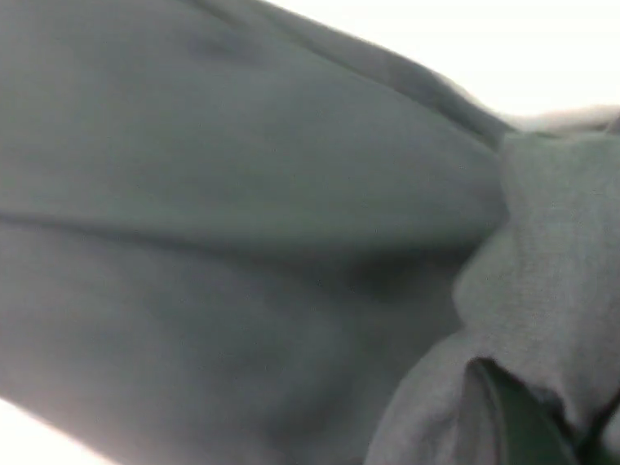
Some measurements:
How far is the surface at x=1, y=133 from where the picture was taken in mm? Number only.
336
Say the depth of the surface at x=567, y=48. In mm, please. Number only.
328
please estimate depth for the surface at x=188, y=232
In mm, please. Number only.
327
Say how far the surface at x=104, y=106 is from the surface at x=1, y=133. In mm, please. Number only.
49
Distance of the surface at x=104, y=106 from the lens in mm? Number only.
337
Depth estimate for the surface at x=114, y=446, please. In mm, please. Number only.
326
What's the camera depth reading for the surface at x=138, y=232 in mm? Number only.
329
camera to the surface at x=475, y=24 distance pls
In mm, please. Number only.
332
